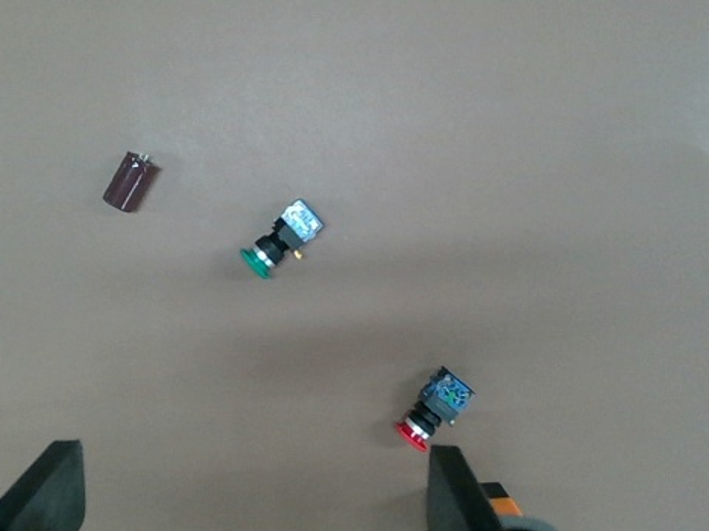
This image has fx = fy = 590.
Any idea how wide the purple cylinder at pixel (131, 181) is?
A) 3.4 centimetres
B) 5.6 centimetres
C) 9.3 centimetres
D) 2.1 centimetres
A)
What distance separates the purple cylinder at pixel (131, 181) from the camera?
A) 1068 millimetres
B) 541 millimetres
B)
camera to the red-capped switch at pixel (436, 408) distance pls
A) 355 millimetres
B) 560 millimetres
B)
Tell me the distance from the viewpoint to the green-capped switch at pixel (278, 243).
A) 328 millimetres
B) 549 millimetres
B)
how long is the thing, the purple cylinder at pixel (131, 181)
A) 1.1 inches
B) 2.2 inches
B)
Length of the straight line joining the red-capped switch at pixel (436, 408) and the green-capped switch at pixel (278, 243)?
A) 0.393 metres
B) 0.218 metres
B)
